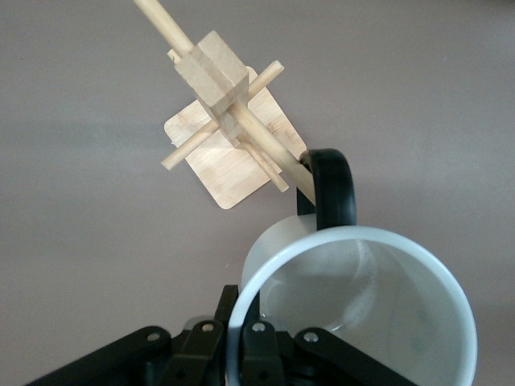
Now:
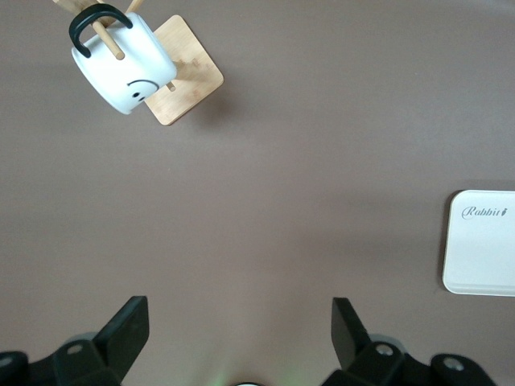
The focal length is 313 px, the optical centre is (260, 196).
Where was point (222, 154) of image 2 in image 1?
hidden
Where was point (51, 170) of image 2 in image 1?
[56, 270]
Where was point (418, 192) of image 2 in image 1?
out of view
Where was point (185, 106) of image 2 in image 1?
[255, 185]
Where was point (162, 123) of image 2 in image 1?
[223, 207]
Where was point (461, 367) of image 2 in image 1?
on the gripper
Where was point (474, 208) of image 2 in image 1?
out of view
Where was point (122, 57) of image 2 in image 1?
moved
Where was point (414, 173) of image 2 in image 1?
out of view
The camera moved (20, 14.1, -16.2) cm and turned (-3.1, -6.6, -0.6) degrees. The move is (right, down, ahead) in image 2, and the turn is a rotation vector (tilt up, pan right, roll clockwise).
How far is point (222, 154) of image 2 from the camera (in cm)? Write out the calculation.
Match in image 1: hidden, so can't triangulate
Depth ≈ 65.2 cm
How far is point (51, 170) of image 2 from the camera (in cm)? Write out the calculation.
Match in image 1: (56, 270)
Lens distortion: small
Corrected for the turn = (56, 270) rotated by (3.1, 6.6, 0.6) degrees = (105, 246)
Shift in y = 246 - 170 = 76 px
Pixels from centre = 246 - 196 = 50 px
Depth = (focal length · move down - pixels from centre · move ahead) / shift = (313 · 14.1 - 50 · (-16.2)) / 76 = (4413.3 - (-810)) / 76 = 5223.3 / 76 = 68.7 cm
